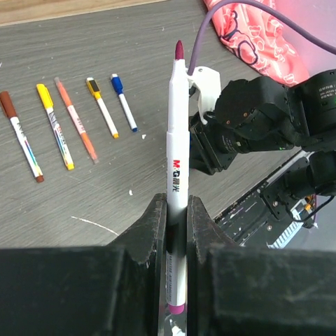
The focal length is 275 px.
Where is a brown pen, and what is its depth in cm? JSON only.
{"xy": [21, 137], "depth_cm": 38.0}
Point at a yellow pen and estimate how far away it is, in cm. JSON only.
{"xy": [54, 126], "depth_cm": 40.9}
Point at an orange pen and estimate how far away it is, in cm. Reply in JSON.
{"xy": [75, 119], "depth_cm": 42.9}
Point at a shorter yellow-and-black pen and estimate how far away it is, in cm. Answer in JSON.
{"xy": [101, 106], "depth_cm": 45.7}
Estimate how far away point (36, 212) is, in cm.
36.7
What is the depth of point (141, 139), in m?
0.482
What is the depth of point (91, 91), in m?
0.461
